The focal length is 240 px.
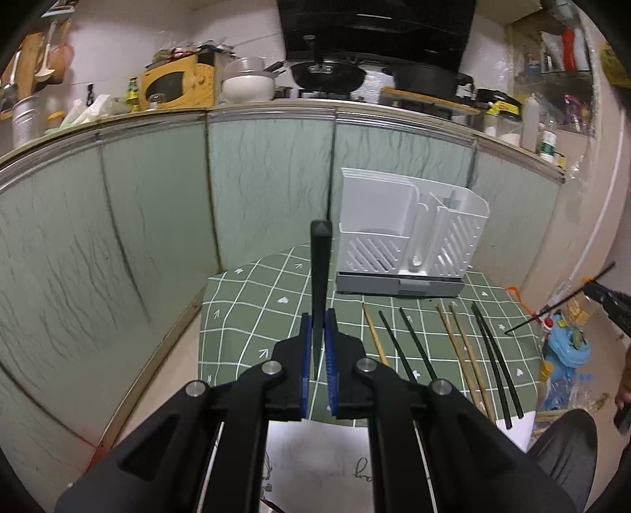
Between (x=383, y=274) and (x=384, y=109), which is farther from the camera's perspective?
(x=384, y=109)

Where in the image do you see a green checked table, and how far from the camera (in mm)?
(252, 300), 359 mm

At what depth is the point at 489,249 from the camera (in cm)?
72.4

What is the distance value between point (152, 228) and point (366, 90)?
3.808 ft

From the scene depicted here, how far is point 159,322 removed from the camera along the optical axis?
2.143ft

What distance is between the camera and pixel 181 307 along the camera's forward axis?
77.4 cm

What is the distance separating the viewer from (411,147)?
24.95 inches

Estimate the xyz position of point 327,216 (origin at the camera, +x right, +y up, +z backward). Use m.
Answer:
(0.041, 0.155, -0.808)

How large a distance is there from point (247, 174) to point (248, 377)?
2.661ft

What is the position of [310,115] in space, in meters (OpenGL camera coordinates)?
(-0.016, 0.445, -0.640)

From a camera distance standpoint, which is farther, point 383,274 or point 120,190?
point 120,190

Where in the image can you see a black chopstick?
(320, 268)

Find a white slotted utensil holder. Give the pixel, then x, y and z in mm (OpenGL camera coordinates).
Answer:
(410, 233), at (142, 43, -343)

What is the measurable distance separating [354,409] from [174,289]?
826 millimetres

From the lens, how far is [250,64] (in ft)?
1.953

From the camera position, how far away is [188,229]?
0.756 metres

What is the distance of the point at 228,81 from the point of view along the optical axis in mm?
603

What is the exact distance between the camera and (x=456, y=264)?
14.38 inches

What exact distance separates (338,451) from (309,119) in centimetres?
77.4

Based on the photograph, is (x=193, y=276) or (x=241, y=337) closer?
(x=241, y=337)
